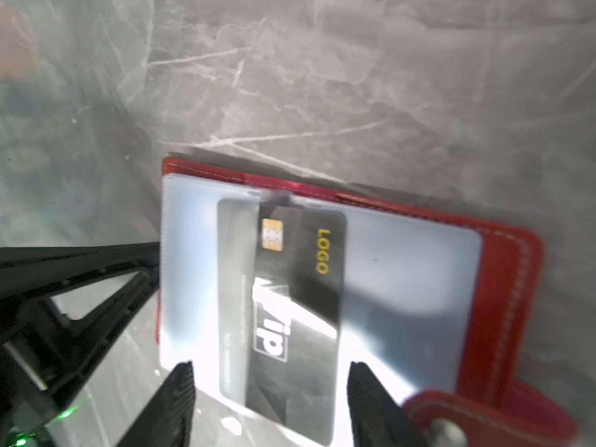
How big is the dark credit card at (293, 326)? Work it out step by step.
Actual size: about 8.3 cm
Edges: (287, 427), (302, 210)
Size in the image = sqrt((302 - 287)^2 + (427 - 210)^2) = 218 px
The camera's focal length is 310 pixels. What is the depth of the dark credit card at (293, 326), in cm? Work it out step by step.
Depth = focal length * actual size / size in the image = 310 * 8.3 / 218 = 11.8 cm
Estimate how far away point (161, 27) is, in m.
0.157
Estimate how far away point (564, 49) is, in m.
0.075
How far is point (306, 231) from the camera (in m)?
0.108
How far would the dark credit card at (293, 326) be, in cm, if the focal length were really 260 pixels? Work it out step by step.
Depth = focal length * actual size / size in the image = 260 * 8.3 / 218 = 9.9 cm
